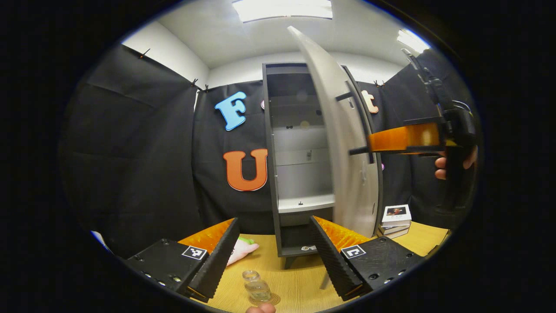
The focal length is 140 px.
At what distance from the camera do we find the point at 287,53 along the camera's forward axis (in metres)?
1.362

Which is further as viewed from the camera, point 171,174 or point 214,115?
point 214,115

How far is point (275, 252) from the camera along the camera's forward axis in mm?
549

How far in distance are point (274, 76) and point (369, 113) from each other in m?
0.392

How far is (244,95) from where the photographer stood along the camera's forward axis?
0.962m

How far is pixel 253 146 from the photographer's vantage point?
86.6 centimetres

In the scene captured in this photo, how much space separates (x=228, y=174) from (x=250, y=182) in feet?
0.507

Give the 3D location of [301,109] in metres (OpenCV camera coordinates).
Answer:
(0.134, -0.285, 0.680)

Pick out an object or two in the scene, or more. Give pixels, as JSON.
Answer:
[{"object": "tabletop", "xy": [299, 282]}, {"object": "coaster", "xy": [273, 299]}]

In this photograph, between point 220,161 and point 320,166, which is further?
point 220,161

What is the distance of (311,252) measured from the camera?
0.360 m

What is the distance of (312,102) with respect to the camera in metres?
0.682

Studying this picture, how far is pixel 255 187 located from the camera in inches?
32.00

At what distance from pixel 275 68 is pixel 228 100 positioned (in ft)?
2.015

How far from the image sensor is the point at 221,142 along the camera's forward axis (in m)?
0.885

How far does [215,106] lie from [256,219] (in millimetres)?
967

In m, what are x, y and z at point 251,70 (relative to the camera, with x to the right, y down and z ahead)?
(-0.302, -1.208, 1.371)

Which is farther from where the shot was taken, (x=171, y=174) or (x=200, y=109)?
(x=200, y=109)
